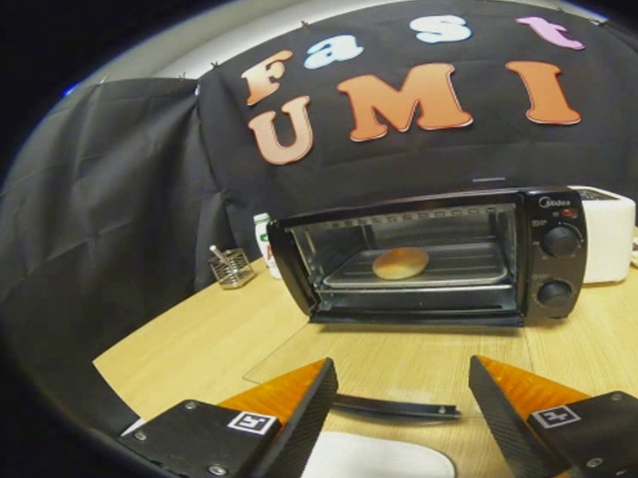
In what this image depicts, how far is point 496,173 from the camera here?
55.4 cm

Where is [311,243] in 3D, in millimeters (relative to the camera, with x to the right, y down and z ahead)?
(-11, 6, 340)

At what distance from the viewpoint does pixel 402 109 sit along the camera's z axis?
64.3 cm

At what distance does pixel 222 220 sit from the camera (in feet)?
3.064

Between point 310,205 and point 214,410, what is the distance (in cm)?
86.3

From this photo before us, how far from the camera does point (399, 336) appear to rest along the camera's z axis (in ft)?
0.857

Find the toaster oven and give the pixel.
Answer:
(435, 254)

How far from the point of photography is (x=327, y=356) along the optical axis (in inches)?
10.74

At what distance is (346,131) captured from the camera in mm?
753

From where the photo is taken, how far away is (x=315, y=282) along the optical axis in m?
0.338

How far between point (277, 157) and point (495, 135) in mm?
816

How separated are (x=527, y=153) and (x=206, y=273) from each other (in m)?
1.319

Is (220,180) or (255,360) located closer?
(255,360)

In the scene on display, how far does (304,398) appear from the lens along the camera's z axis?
0.089 meters

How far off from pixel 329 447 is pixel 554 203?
0.317 metres

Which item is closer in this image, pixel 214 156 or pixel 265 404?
pixel 265 404

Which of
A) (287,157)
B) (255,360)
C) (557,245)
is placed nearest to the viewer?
(557,245)

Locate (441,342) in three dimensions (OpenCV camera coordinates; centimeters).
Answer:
(14.6, 12.6, 22.2)

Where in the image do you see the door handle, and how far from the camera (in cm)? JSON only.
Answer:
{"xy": [397, 409], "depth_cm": 14.6}
